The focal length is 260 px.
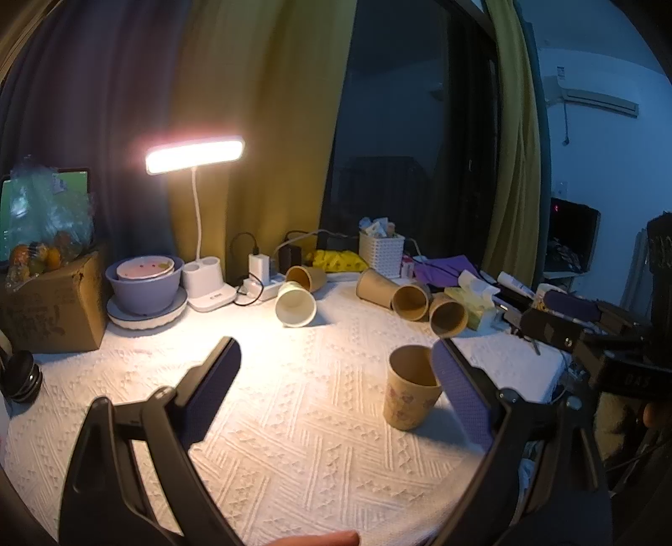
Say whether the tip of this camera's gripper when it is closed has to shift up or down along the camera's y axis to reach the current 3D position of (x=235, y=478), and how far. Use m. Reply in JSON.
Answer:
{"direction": "down", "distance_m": 0.155}

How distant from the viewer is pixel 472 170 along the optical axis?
3.445ft

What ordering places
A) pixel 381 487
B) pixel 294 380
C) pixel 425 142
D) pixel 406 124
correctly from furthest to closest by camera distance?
pixel 425 142 > pixel 406 124 > pixel 294 380 > pixel 381 487

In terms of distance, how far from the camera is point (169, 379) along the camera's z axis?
269 millimetres

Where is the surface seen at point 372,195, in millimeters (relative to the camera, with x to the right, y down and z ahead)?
(138, -284, 913)

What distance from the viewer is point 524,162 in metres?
0.93

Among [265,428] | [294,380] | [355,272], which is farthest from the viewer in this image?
[355,272]

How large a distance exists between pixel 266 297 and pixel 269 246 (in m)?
0.13

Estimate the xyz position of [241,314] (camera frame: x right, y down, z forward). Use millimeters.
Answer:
(-177, 79, 464)

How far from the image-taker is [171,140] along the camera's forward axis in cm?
35.9

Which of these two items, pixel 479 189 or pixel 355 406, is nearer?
pixel 355 406

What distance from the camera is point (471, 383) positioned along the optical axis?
77 mm

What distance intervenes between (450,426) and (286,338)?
0.28m

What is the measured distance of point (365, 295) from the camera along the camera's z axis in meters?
0.54

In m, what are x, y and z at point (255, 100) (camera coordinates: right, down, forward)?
(-0.166, -0.360, 0.432)

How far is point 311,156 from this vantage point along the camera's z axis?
53.7cm

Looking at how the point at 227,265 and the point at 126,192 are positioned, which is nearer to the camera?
the point at 126,192

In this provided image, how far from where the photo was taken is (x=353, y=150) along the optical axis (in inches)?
31.89

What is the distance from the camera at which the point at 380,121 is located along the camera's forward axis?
863 millimetres

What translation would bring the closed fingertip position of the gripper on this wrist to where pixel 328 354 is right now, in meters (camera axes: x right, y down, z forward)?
(-0.010, 0.089, 0.250)

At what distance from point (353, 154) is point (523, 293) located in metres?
0.68

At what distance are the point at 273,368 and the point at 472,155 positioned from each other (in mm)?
1242

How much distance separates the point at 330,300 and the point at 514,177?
108.8 centimetres

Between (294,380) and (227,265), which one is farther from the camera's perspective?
(227,265)

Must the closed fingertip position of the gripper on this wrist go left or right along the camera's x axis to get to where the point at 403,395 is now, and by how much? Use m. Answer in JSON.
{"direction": "right", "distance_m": 0.068}

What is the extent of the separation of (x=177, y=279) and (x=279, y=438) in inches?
12.94

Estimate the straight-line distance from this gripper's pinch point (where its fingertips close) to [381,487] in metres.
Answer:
0.18
